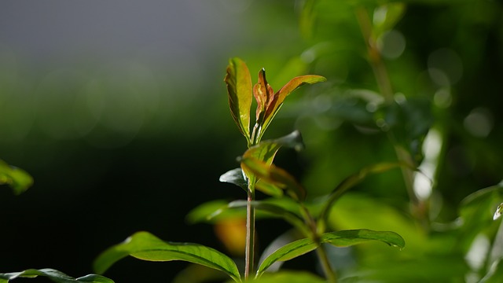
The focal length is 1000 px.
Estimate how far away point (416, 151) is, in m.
0.450
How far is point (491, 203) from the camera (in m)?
0.440
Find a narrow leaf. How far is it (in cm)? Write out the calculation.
Pixel: (240, 94)
Endpoints: (235, 57), (248, 144)
Size in pixels = sqrt((248 - 235)**2 + (144 - 57)**2) = 88 px
Physical size ~ 3.2 cm
Depth = focal length * physical size / size in pixels = 1000 * 3.2 / 88 = 36.4 cm
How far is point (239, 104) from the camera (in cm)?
37.1
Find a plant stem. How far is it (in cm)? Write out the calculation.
Pixel: (250, 233)
Endpoints: (247, 279), (251, 181)
Size in pixels = sqrt((251 - 247)**2 + (279 - 181)**2) = 98 px
Physical size ~ 3.6 cm
Depth = focal length * physical size / size in pixels = 1000 * 3.6 / 98 = 36.7 cm
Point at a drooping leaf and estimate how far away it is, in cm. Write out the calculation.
Pixel: (332, 240)
Endpoints: (262, 262), (399, 235)
Size in pixels = sqrt((399 - 262)**2 + (262 - 235)**2) = 140 px
Physical size ~ 5.2 cm
Depth = focal length * physical size / size in pixels = 1000 * 5.2 / 140 = 37.1 cm
